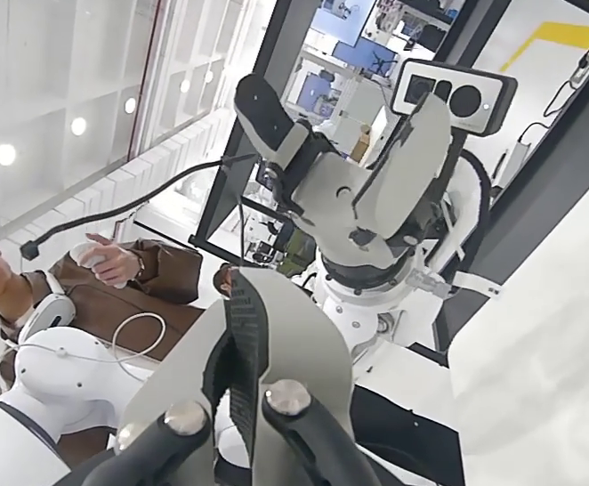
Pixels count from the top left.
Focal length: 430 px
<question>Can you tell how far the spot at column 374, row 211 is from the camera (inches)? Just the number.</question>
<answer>9.2</answer>
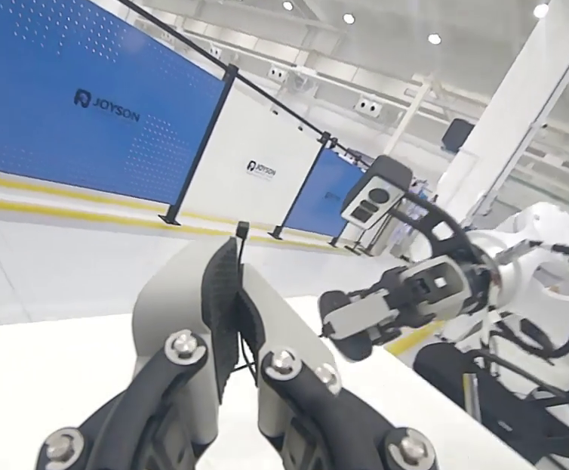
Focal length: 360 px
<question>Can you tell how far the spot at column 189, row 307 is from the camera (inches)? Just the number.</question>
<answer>3.8</answer>
